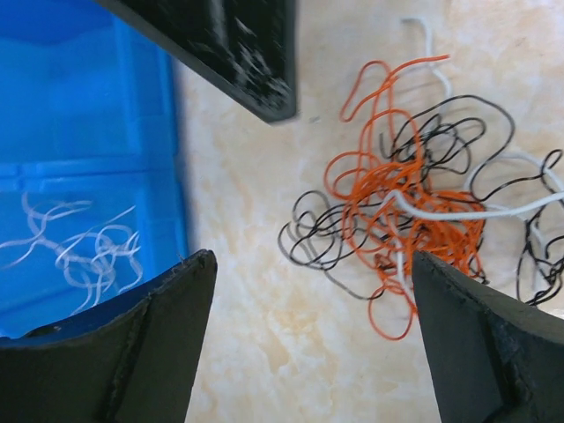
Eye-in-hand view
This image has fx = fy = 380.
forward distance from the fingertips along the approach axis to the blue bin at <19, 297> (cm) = 11.3
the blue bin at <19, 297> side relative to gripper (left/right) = left
